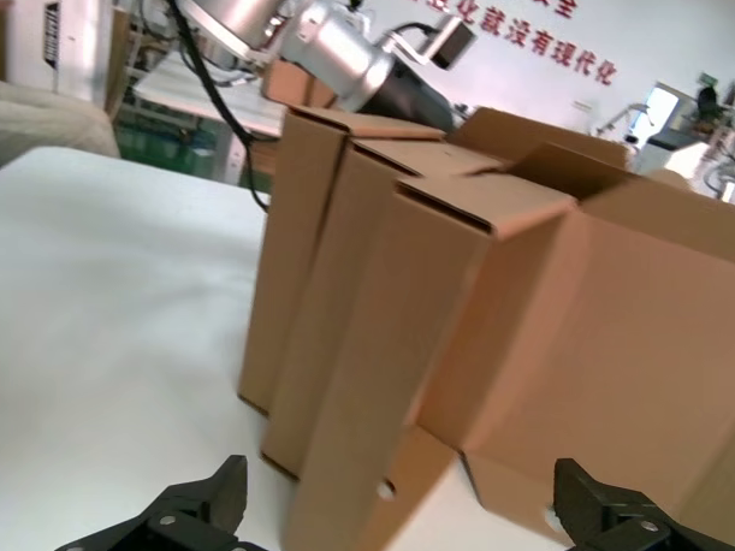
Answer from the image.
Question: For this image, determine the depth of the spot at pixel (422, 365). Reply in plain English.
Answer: It's roughly 21.2 cm from the lens.

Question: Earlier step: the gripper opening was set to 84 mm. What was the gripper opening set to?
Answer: The gripper opening was set to 84 mm.

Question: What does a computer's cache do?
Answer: Keeps frequently used data quickly accessible

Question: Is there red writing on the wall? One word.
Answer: Yes

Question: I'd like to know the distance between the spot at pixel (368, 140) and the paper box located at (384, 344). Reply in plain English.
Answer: About 12.8 cm apart.

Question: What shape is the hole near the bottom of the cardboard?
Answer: The hole is round.

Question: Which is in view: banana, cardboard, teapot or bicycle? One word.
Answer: Cardboard

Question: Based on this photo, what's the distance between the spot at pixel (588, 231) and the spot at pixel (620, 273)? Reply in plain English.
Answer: The distance is about 4.0 cm.

